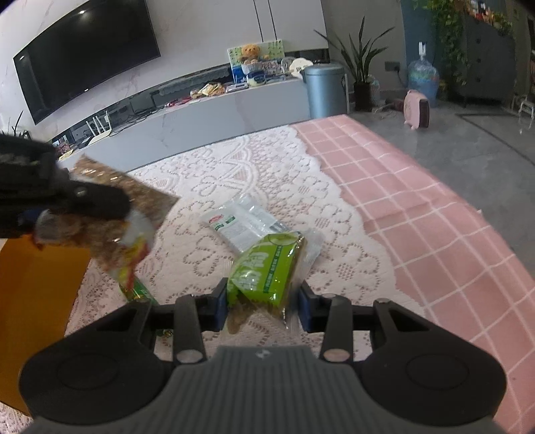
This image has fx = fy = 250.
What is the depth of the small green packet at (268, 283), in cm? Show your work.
Actual span ≈ 3.1 cm
Opposite edges: (230, 275), (292, 289)
Span in the image = sqrt((292 - 230)^2 + (289 - 275)^2) = 64 px
Depth = focal length * actual span / span in the image = 250 * 3.1 / 64 = 12.1 cm
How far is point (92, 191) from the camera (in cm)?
10.2
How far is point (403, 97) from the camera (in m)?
1.745
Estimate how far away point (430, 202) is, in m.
0.243
